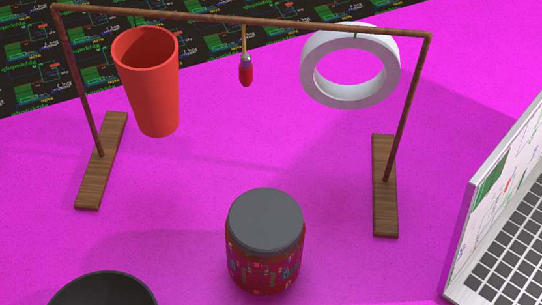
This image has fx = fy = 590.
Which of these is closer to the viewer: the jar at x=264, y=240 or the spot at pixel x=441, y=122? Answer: the jar at x=264, y=240
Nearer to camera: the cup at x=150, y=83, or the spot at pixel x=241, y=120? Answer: the cup at x=150, y=83
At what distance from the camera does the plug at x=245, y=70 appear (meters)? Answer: 0.621 meters
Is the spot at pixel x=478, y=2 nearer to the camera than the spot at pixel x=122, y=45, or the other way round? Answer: the spot at pixel x=122, y=45
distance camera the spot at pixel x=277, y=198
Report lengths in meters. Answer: 0.635 meters
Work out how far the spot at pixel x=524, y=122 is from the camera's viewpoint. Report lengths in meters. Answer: 0.574 meters
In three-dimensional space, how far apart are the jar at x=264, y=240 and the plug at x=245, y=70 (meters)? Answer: 0.178 meters
